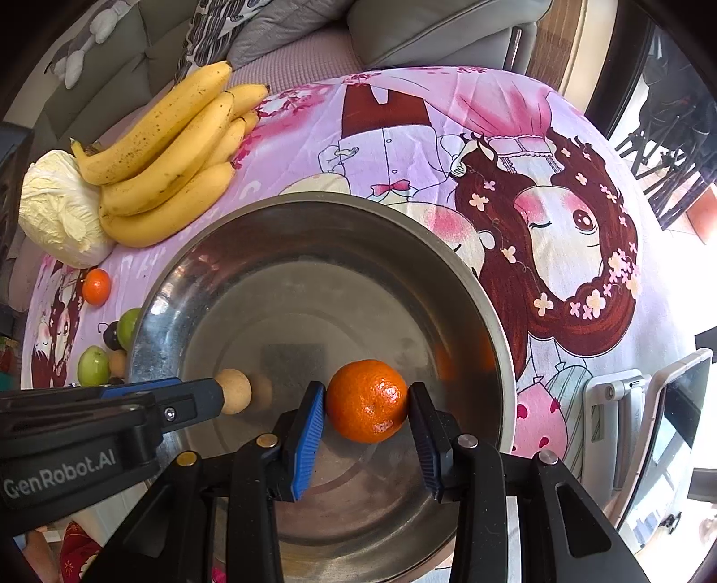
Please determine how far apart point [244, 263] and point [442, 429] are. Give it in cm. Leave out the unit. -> 15.9
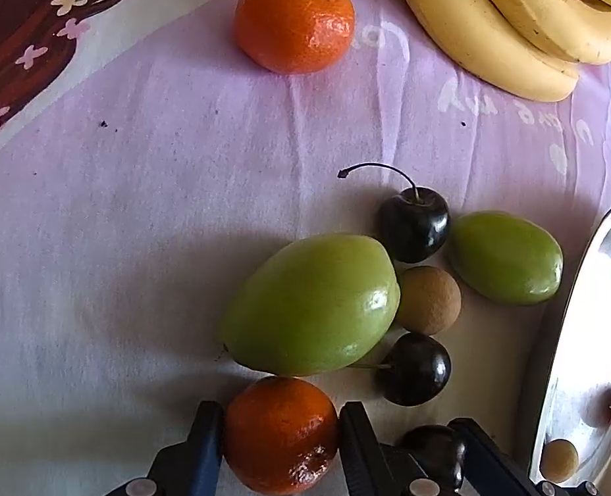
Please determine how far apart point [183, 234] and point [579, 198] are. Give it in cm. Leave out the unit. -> 22.0
